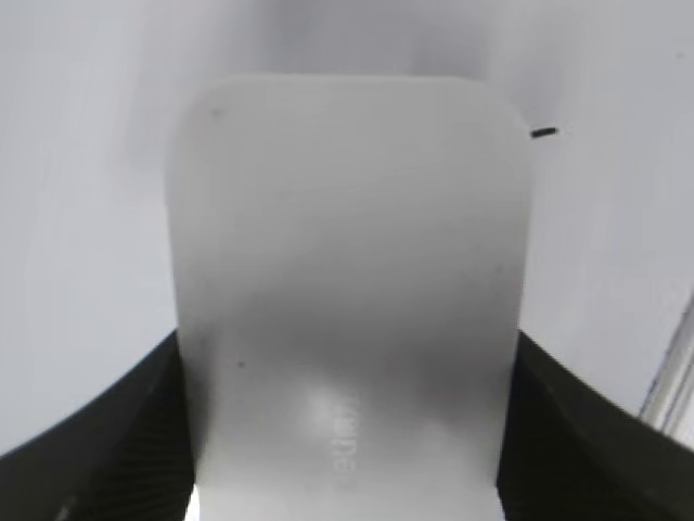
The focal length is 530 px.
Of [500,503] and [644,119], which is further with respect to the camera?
[644,119]

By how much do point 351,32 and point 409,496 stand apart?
6.53 inches

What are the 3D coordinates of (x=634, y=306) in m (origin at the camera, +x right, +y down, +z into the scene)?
(0.134, 0.031, 0.251)

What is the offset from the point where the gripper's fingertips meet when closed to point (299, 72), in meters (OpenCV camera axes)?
(-0.018, -0.091, 0.086)

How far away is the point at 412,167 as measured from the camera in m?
0.085

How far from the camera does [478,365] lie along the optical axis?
9.3 cm

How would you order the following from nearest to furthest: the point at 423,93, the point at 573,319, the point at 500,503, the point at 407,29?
the point at 423,93 → the point at 500,503 → the point at 407,29 → the point at 573,319

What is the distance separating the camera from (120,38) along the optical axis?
0.641 feet

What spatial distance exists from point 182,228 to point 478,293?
0.051 metres

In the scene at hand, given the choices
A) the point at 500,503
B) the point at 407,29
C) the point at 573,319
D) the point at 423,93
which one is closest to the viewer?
the point at 423,93

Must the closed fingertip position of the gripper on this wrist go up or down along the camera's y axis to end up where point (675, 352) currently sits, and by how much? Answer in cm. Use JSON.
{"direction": "down", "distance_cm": 2.9}

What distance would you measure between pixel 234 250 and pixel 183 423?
0.036m

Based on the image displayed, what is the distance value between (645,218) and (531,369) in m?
0.183

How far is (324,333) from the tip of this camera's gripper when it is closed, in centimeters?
3.2

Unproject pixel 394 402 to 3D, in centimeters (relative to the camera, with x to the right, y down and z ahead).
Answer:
(0.8, 2.8, 9.4)

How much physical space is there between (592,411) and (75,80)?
0.199 metres

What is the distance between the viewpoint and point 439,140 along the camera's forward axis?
0.275 ft

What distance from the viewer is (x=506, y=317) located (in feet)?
0.304

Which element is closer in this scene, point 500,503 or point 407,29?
point 500,503

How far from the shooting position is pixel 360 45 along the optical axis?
0.207 m

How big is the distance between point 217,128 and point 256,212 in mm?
14

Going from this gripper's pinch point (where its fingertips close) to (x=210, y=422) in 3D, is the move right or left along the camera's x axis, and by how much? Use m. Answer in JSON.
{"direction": "left", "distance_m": 0.024}

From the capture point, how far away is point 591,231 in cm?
23.8

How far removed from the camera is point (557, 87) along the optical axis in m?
0.220

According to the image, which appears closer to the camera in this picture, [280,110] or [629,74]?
[280,110]

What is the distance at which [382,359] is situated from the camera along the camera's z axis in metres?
0.092

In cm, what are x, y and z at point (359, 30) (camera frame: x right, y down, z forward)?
(0.4, -8.1, 20.5)
